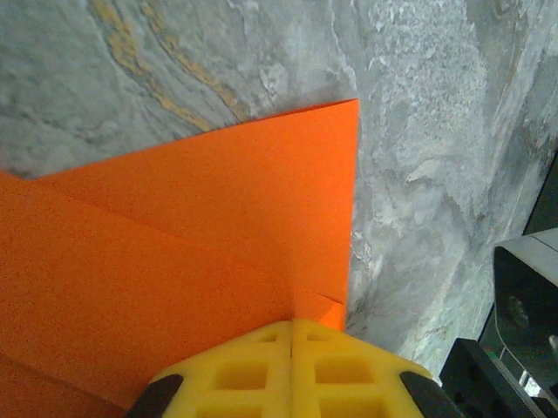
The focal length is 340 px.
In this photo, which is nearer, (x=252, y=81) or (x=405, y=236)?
(x=252, y=81)

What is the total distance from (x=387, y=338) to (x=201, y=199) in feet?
0.40

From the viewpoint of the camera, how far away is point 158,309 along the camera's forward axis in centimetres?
6.2

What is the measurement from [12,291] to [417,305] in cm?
16.1

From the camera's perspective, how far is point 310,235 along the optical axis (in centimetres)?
8.5

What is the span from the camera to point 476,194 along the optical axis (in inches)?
7.07

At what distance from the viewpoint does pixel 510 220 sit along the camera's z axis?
0.867 ft

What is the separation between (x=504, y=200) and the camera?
9.03 inches

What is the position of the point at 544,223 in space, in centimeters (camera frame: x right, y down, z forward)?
(24.0, 1.3, 31.1)

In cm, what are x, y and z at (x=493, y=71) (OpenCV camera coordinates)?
(8.9, -5.8, 14.3)

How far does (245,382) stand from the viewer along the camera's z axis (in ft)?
0.23

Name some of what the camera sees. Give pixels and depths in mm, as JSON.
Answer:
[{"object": "sheet", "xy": [209, 226], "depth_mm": 64}]

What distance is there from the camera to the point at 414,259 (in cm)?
14.4

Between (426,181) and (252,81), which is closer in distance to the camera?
(252,81)

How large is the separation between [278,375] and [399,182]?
2.99 inches

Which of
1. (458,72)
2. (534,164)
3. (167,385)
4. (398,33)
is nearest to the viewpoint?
(167,385)

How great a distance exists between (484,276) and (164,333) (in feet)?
0.86

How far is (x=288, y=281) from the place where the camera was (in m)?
0.08
